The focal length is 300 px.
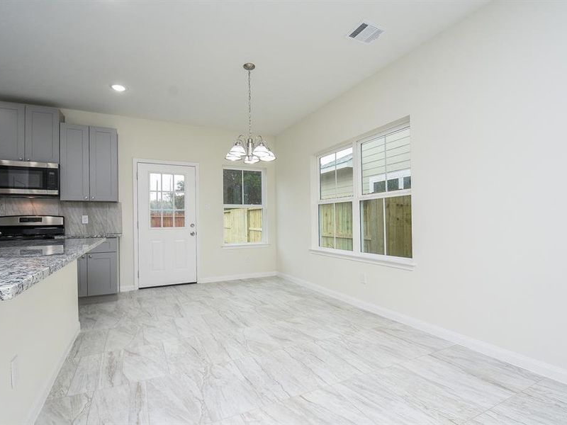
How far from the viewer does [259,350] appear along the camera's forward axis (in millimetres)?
2539

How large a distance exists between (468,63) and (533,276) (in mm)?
1785

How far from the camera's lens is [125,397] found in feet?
6.04

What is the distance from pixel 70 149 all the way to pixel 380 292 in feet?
14.8

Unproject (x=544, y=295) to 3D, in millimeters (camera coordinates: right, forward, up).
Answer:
(1821, 2161, -577)

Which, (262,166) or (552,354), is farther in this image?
(262,166)

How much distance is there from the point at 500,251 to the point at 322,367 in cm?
165

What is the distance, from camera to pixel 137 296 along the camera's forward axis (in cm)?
432

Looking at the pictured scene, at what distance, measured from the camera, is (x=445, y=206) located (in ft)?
9.19

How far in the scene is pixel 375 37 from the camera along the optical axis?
286 centimetres

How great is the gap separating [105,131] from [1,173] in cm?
136

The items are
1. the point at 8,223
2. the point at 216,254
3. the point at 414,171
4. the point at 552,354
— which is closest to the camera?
the point at 552,354

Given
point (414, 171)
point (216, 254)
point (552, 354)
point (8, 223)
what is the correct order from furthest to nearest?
point (216, 254), point (8, 223), point (414, 171), point (552, 354)

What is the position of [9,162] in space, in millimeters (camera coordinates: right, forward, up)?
(-3460, 3675, 631)

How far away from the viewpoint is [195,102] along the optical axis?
13.8 ft

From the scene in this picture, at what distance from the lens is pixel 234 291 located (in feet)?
15.0

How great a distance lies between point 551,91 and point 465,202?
0.95 meters

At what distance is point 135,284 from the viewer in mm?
4707

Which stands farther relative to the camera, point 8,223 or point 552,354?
point 8,223

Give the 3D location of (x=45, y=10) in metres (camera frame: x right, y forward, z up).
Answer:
(-1.91, 2.34, 1.62)

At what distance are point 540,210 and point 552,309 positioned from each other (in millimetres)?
685

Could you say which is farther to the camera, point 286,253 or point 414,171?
point 286,253

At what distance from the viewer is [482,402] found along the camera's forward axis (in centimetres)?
183
